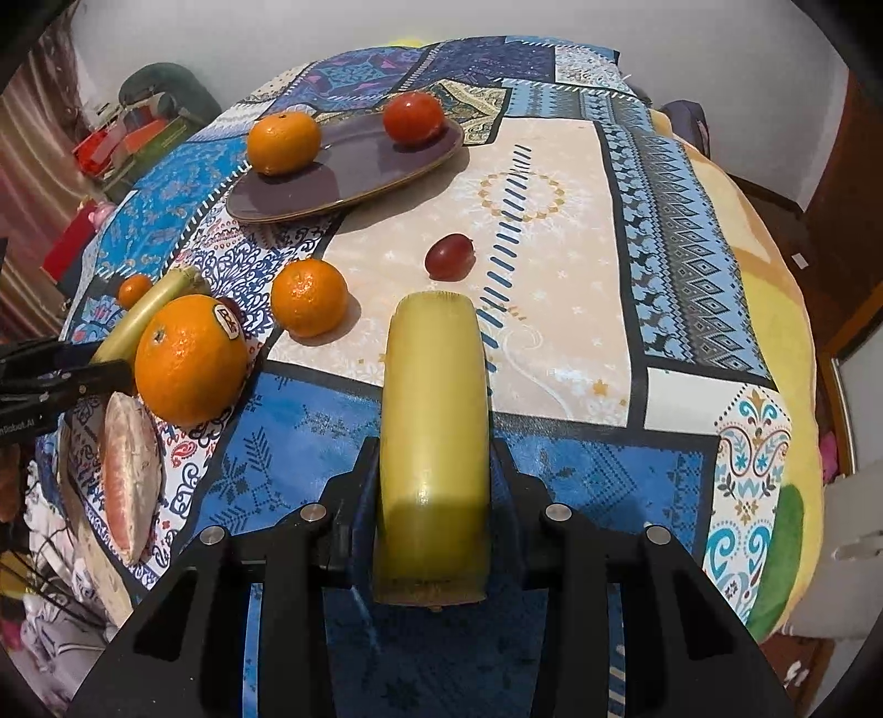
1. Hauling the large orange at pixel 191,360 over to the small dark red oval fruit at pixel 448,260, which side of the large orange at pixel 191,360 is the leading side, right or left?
right
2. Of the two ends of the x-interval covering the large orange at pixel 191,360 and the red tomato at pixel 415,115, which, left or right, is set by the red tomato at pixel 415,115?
right
